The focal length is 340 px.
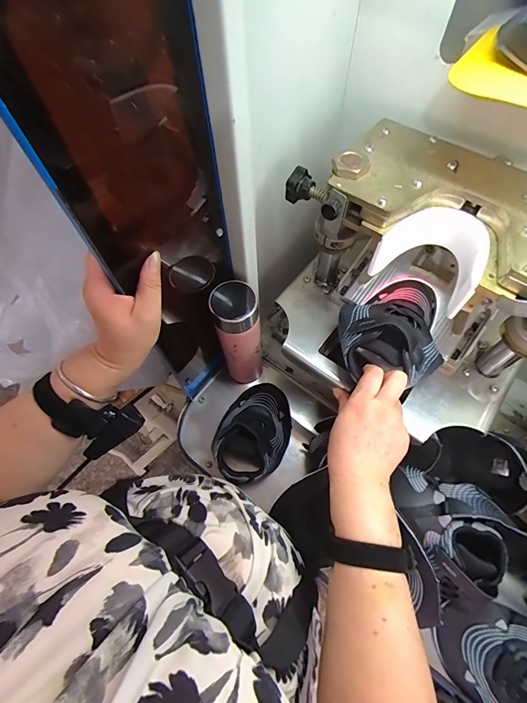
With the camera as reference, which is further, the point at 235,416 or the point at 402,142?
the point at 235,416

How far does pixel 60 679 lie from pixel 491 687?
0.51 m

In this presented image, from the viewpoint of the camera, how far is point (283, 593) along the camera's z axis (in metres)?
0.31

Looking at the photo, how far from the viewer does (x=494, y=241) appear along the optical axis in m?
0.34

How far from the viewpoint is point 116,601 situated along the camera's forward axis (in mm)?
204

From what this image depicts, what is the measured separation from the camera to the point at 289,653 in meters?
0.28

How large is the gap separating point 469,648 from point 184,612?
17.11 inches

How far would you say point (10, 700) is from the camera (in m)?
0.15

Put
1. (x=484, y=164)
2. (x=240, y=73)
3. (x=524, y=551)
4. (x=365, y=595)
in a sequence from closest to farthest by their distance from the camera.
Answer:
(x=240, y=73) → (x=365, y=595) → (x=484, y=164) → (x=524, y=551)

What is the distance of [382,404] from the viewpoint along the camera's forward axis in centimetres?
36.5

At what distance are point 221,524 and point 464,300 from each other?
1.046 ft

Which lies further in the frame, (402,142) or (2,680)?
(402,142)

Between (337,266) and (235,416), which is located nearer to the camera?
(337,266)

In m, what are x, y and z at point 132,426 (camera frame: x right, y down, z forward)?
(-0.151, 0.086, 0.393)

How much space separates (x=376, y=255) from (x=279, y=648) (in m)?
0.37

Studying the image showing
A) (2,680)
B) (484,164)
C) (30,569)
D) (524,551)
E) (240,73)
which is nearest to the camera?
(2,680)

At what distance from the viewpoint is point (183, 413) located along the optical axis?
59.9cm

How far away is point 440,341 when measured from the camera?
17.11 inches

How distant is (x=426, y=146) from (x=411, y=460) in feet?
1.29

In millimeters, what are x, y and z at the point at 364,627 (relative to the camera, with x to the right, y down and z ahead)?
(81, 222, 275)

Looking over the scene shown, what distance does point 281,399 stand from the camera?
60.0cm

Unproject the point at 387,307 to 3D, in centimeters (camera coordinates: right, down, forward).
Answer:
(14.7, -5.1, 40.2)

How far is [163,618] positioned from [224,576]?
0.09 metres
